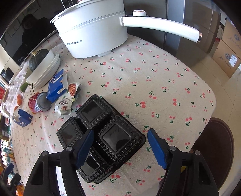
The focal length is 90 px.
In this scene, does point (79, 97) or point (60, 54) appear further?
point (60, 54)

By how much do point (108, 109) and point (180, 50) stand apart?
0.371 metres

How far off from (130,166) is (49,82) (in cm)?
28.6

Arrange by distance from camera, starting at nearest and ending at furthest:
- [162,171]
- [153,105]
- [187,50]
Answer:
1. [162,171]
2. [153,105]
3. [187,50]

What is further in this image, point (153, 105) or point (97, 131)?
point (153, 105)

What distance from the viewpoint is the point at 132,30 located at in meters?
0.390

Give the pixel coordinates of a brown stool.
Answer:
(215,144)

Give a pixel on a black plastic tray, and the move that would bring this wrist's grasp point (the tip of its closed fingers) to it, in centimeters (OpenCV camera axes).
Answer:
(116, 138), offset (-0.7, 0.4, -1.9)

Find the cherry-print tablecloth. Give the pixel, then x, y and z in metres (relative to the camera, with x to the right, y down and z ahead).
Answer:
(150, 75), at (0.063, -0.066, 0.183)

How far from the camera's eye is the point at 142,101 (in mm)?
161

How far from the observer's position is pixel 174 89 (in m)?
0.159

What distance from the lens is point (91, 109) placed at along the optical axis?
5.25 inches

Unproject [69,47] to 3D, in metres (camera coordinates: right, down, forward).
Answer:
(-0.156, -0.177, 0.209)

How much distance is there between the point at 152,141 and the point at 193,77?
0.607ft

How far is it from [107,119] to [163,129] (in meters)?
0.088

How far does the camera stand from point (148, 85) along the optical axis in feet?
0.569

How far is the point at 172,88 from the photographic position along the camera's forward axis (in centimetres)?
16.1

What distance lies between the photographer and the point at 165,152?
0.220 ft

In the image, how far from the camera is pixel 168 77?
174 mm

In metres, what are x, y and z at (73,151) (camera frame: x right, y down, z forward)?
(-0.043, 0.041, 0.067)
